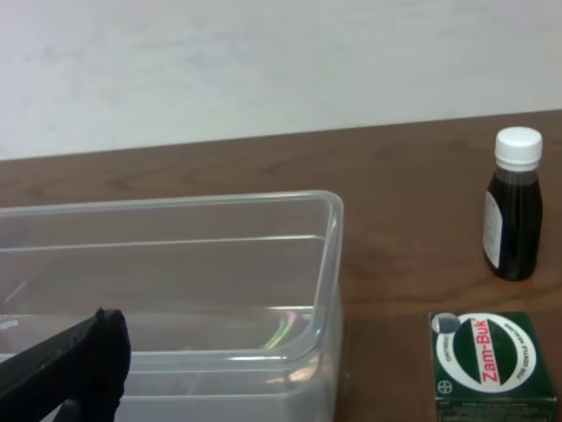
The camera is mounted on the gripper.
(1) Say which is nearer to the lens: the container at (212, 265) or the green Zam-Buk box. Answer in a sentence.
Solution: The closer one is the green Zam-Buk box.
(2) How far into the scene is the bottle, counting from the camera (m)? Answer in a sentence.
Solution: I'd say 0.306 m.
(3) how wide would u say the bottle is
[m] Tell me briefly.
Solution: 0.038 m, roughly.
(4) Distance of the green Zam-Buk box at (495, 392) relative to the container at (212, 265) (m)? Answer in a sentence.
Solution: I'd say 0.209 m.
